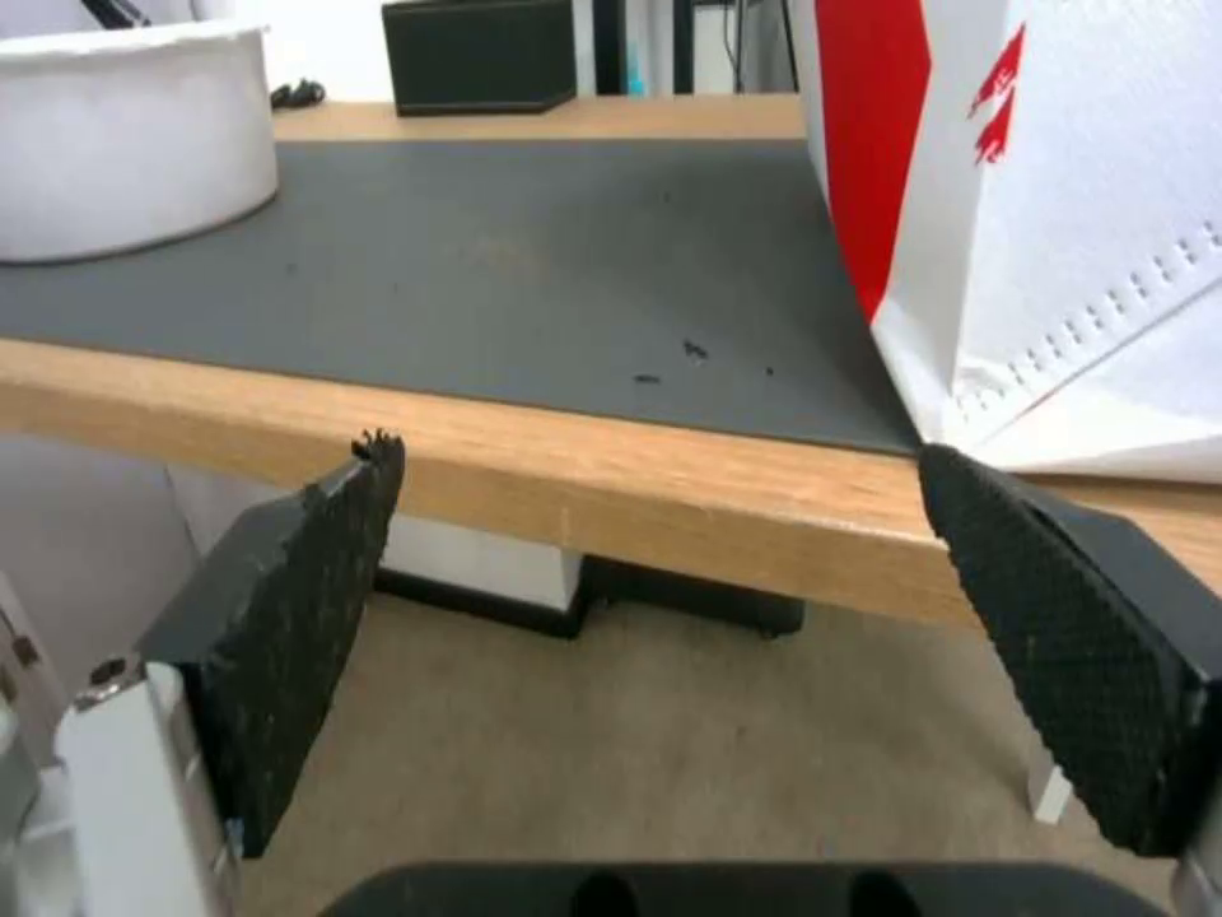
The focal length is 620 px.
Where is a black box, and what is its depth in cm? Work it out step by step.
Position in the image: (465, 55)
Opposite edges: (389, 57), (574, 55)
Size in pixels = √((574 − 389)² + (57 − 55)²) = 185 px
Physical size ≈ 22.9 cm
Depth = focal length × physical size / size in pixels = 620 × 22.9 / 185 = 76.7 cm
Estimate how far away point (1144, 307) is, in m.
0.167
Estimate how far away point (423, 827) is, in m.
1.107
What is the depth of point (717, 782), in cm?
112.7
